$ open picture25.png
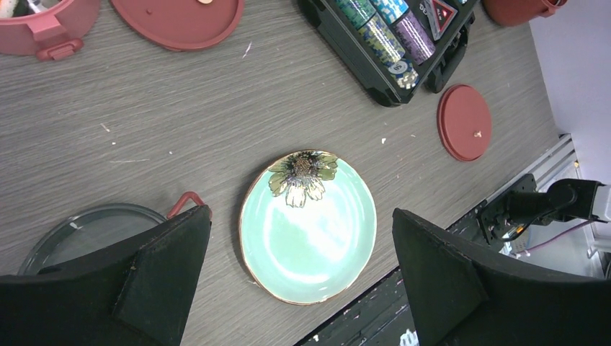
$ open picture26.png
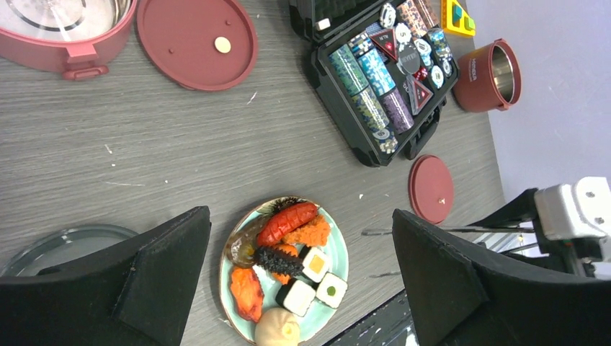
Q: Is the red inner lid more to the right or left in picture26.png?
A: left
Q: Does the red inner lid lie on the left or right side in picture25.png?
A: right
